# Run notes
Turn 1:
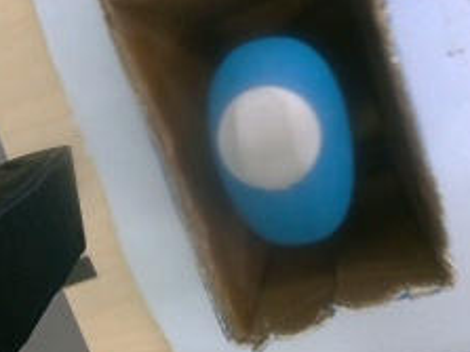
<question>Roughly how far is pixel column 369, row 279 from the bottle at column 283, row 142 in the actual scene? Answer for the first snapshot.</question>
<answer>0.09 m</answer>
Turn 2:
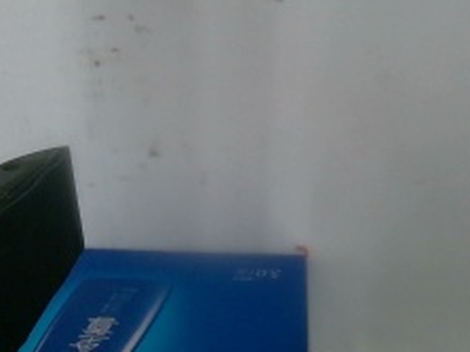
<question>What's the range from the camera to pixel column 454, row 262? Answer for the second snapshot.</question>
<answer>0.35 m</answer>
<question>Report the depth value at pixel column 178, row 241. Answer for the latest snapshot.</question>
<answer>0.37 m</answer>
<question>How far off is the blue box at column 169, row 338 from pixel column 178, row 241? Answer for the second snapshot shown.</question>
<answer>0.11 m</answer>
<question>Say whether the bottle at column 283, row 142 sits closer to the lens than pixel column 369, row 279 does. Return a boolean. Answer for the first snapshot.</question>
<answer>True</answer>
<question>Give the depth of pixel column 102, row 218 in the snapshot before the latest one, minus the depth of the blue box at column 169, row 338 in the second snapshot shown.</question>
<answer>0.12 m</answer>
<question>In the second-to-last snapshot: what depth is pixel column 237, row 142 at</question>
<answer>0.15 m</answer>
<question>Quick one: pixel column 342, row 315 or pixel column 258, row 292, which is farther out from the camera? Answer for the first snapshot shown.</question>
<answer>Pixel column 342, row 315</answer>
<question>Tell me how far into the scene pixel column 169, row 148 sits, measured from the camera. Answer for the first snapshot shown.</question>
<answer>0.19 m</answer>
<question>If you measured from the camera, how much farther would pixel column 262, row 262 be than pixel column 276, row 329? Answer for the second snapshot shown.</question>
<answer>0.07 m</answer>
